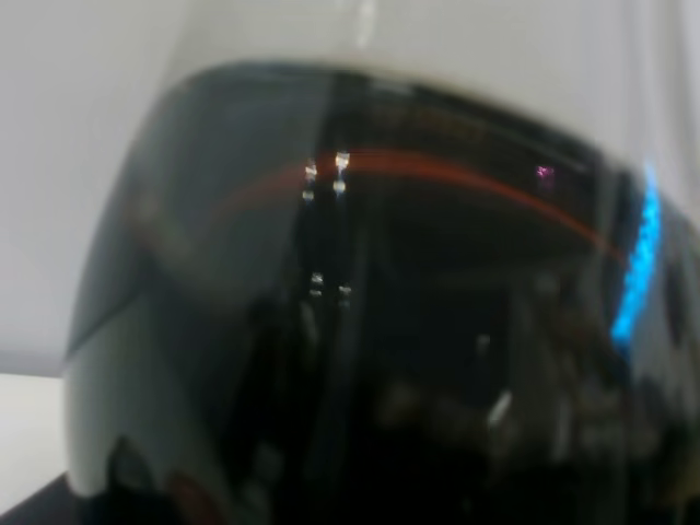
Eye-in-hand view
Distance (pixel x=42, y=440, pixel x=54, y=423) (millimetres)	9
pixel x=54, y=423 camera distance (millimetres)	272
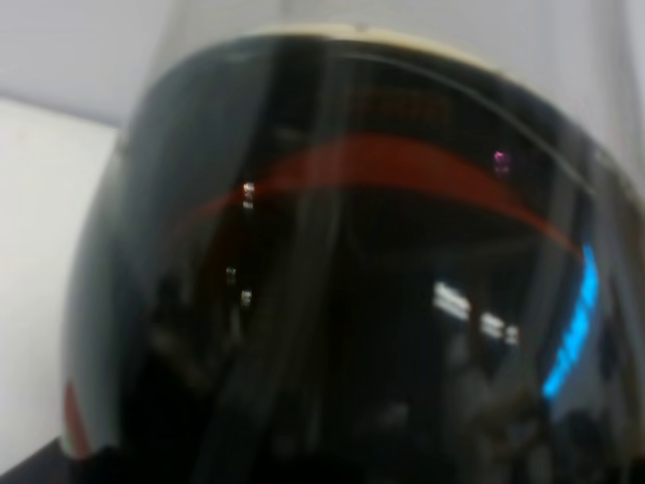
Distance (pixel x=26, y=71, pixel x=28, y=334) (millimetres)	221
pixel x=28, y=334 camera distance (millimetres)	389
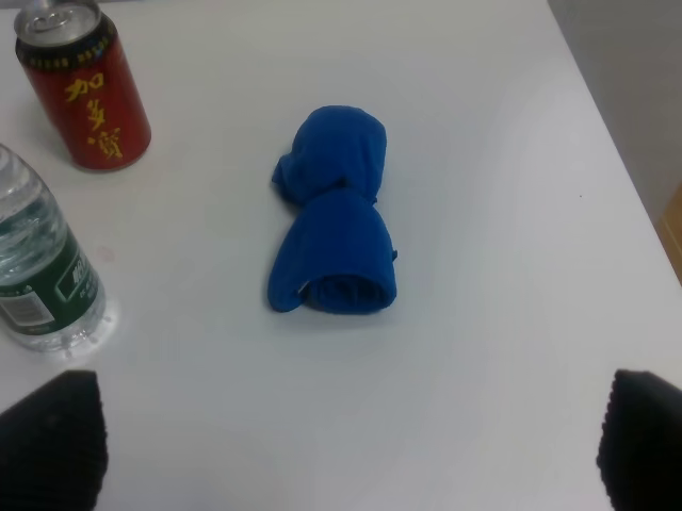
Distance (pixel x=217, y=114, pixel x=609, y=441) (millimetres)	463
pixel x=217, y=114 camera distance (millimetres)	526
